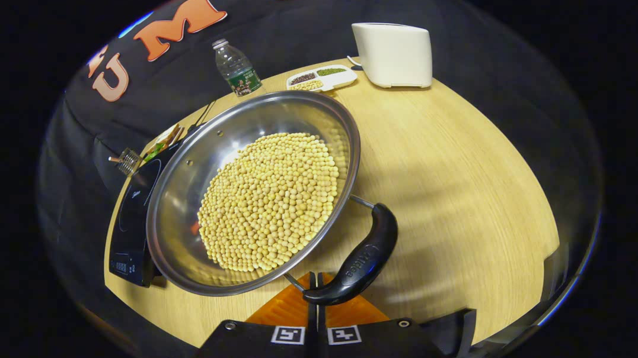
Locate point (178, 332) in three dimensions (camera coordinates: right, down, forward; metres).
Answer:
(-0.197, 0.230, 0.125)

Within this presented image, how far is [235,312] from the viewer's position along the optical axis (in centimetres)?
14.4

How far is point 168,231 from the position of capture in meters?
0.18

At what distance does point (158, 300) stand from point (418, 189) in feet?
1.34

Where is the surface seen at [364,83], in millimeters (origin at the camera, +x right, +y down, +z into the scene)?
(96, -232, 359)

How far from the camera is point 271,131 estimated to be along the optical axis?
25.8 cm

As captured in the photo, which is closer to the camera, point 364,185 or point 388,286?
point 388,286

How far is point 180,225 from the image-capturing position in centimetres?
19.8

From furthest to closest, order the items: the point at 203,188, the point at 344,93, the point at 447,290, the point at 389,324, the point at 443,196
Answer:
the point at 344,93
the point at 203,188
the point at 443,196
the point at 447,290
the point at 389,324

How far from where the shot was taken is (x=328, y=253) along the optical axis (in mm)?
170

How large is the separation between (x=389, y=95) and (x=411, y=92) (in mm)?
49

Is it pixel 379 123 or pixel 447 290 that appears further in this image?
pixel 379 123

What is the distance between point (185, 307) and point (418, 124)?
43.6 centimetres

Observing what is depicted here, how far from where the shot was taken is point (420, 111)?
27.2 cm

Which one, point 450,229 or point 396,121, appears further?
point 396,121

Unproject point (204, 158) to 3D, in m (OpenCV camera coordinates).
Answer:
(-0.165, -0.041, 0.251)

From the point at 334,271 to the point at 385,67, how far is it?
1.126 feet

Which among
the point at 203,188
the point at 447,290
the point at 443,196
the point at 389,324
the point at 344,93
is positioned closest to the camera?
the point at 389,324

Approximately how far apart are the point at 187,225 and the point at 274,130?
18.5cm

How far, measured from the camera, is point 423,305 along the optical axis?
115 millimetres

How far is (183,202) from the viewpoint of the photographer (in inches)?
8.72

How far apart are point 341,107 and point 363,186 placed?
0.10 metres

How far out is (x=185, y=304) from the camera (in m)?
0.15
